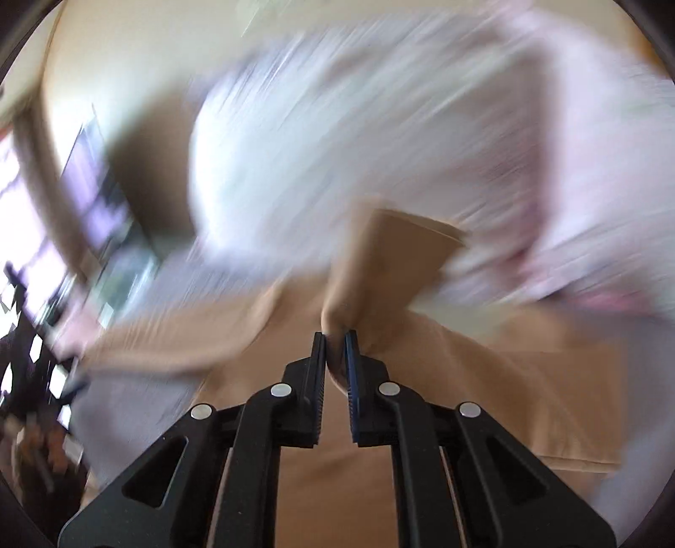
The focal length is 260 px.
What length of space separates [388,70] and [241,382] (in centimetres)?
33.3

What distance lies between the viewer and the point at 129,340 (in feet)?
0.986

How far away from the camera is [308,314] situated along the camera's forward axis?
267 millimetres

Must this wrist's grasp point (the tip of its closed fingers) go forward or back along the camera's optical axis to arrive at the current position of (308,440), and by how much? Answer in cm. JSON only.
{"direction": "back", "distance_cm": 6.7}

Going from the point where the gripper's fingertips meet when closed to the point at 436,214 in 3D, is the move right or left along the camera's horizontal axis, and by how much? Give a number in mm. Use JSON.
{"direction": "right", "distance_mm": 84}

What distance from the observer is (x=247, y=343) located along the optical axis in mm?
267

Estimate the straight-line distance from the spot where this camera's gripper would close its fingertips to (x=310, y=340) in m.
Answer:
0.129

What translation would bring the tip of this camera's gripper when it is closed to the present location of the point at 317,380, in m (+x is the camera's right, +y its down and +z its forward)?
(-0.007, -0.001, -0.045)

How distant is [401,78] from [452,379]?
253mm

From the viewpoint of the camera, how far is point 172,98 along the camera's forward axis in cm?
45.8

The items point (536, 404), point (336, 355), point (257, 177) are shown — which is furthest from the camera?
point (257, 177)

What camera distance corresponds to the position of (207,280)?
1.225 feet

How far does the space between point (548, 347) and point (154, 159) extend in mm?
930

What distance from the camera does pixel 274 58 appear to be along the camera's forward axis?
25.0 centimetres

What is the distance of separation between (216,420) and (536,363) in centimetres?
24.1

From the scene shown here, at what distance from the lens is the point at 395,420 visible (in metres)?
0.064

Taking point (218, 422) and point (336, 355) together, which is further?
point (336, 355)

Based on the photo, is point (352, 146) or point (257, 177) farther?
point (257, 177)

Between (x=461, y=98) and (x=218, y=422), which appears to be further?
(x=461, y=98)

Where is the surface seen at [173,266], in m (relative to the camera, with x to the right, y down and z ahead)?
(-0.320, -0.020, 0.442)

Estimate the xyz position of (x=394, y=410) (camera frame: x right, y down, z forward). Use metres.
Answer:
(0.017, 0.039, 0.067)

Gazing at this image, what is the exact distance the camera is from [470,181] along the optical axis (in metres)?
0.180

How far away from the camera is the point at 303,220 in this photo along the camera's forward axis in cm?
28.5

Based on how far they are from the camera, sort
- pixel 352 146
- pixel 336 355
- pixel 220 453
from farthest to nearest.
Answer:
pixel 352 146
pixel 336 355
pixel 220 453

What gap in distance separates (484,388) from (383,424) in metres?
0.136

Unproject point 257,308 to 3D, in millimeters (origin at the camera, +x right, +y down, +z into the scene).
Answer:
(-93, 39, 303)

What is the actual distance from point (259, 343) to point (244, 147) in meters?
0.258
